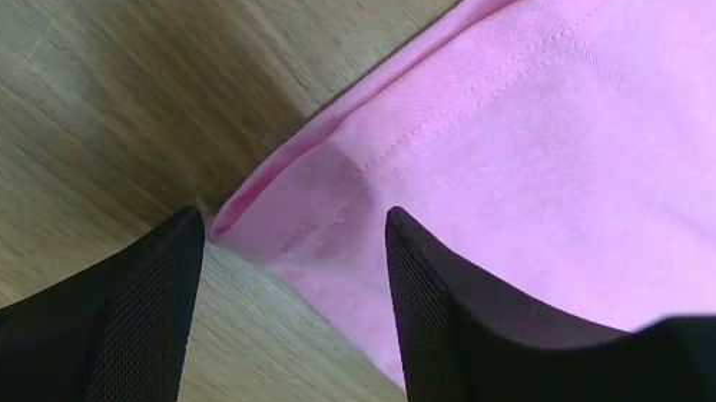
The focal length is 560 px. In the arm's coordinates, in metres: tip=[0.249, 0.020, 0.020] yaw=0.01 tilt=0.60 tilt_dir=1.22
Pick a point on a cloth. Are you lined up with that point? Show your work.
Cloth: at (570, 129)
Going straight down, the gripper lands at: (285, 210)
Gap right in the picture ≈ 0.087 m
Gap up in the picture ≈ 0.018 m
Picture right, in the arm's axes = (cos(yaw), sin(yaw)) = (cos(0.01), sin(0.01)) = (1.000, 0.010)
Picture up, in the arm's axes = (-sin(yaw), cos(yaw)) = (-0.010, 1.000)
Move = gap right * picture right + gap up * picture up = 0.087 * (1.000, 0.010) + 0.018 * (-0.010, 1.000) = (0.087, 0.019) m
New position = tip + move = (0.249, 0.020) + (0.087, 0.019) = (0.336, 0.039) m
Distance to move = sqrt(0.087^2 + 0.019^2) = 0.089 m
Lined up (within 0.02 m)? 0.089 >= 0.02, so no
